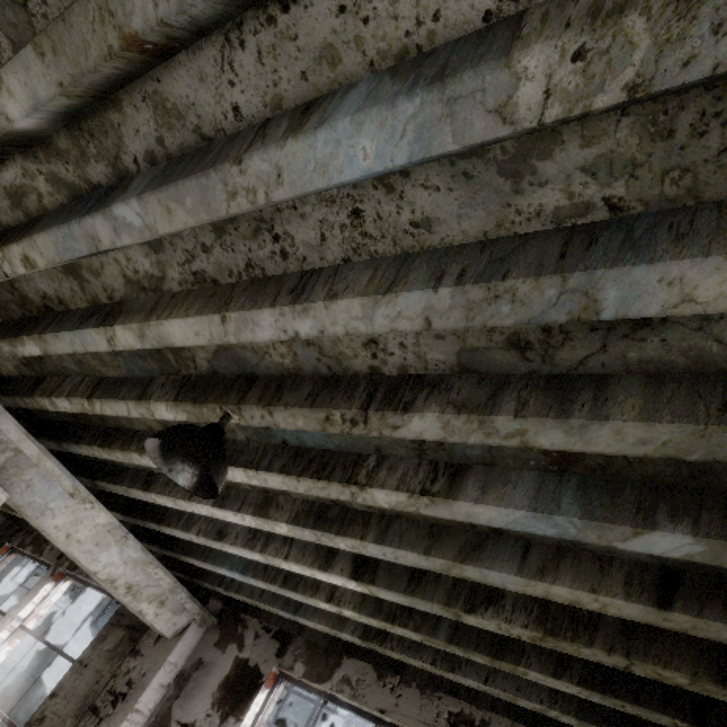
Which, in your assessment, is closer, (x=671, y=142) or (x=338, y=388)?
(x=671, y=142)

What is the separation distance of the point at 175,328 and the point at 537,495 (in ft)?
5.74

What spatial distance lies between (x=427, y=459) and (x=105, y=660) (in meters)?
5.36

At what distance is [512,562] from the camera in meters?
2.40

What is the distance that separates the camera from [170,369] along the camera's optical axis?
294 centimetres

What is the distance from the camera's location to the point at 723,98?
1088mm

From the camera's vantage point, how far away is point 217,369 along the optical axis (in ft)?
8.88

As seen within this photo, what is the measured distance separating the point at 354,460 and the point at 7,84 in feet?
6.82

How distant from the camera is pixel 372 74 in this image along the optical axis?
1374 mm

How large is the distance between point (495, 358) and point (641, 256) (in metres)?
0.66

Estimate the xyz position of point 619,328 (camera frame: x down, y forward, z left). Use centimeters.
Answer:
(-10, 152, -77)

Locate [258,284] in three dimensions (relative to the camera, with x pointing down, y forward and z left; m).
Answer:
(-0.32, 2.06, 0.43)

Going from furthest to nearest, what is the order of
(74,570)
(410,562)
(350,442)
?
(74,570) > (410,562) > (350,442)

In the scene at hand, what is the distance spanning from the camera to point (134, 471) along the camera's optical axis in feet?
14.3

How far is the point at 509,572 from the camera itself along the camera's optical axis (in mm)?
2381

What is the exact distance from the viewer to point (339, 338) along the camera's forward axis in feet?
6.91

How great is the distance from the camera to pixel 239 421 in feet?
8.57

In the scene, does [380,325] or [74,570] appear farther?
[74,570]

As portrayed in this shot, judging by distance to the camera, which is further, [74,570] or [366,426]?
[74,570]

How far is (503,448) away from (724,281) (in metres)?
1.10

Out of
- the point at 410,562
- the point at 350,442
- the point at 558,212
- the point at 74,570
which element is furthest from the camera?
the point at 74,570

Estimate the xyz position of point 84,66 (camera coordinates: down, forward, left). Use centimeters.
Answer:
(-93, 159, 88)

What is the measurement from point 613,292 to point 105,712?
5.84 m
